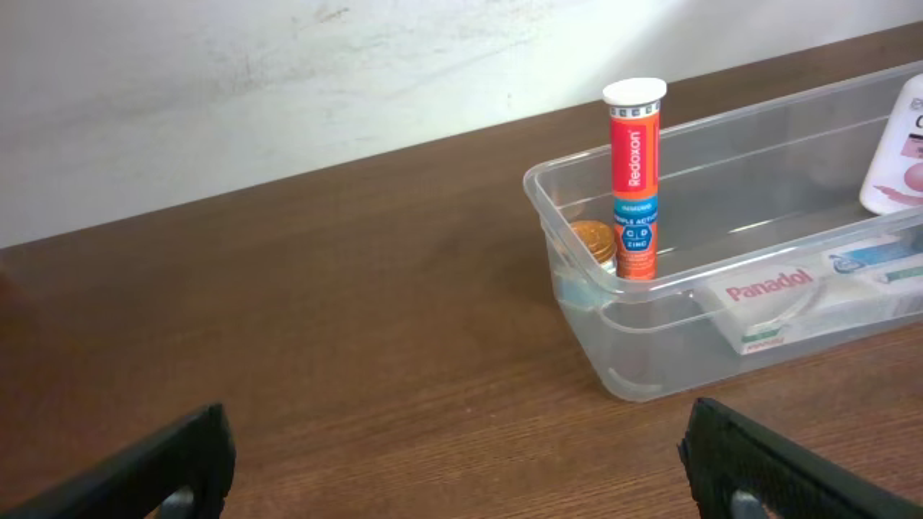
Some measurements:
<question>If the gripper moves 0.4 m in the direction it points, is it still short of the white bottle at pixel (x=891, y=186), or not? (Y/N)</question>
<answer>N.</answer>
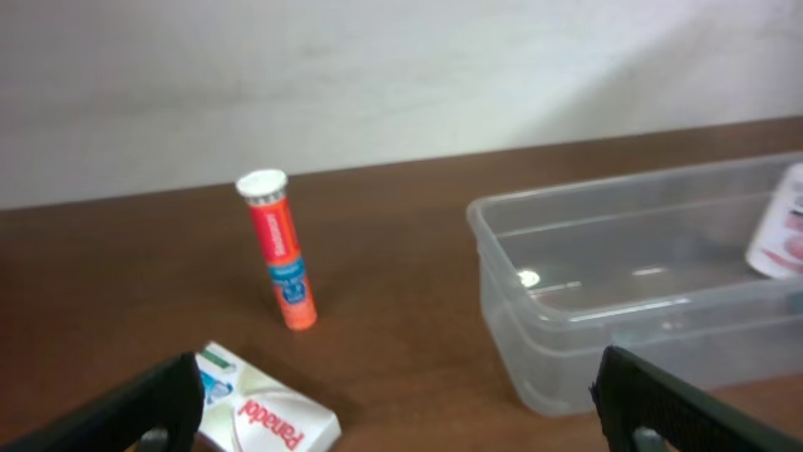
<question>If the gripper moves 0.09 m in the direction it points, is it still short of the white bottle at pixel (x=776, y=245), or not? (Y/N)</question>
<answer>Y.</answer>
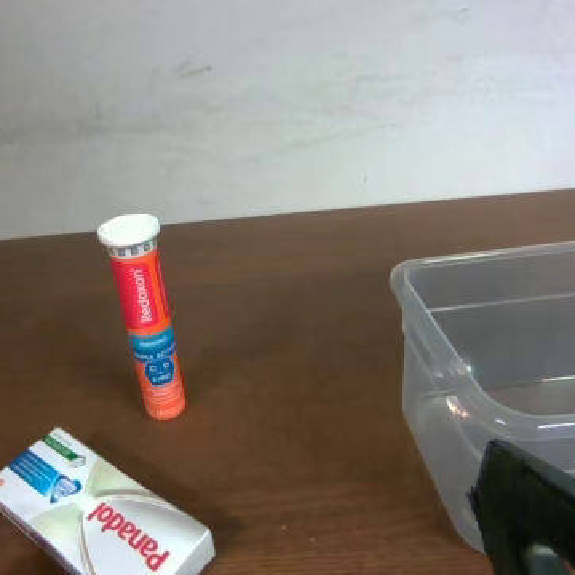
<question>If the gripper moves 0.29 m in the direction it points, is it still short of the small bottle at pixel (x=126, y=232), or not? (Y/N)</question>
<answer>N.</answer>
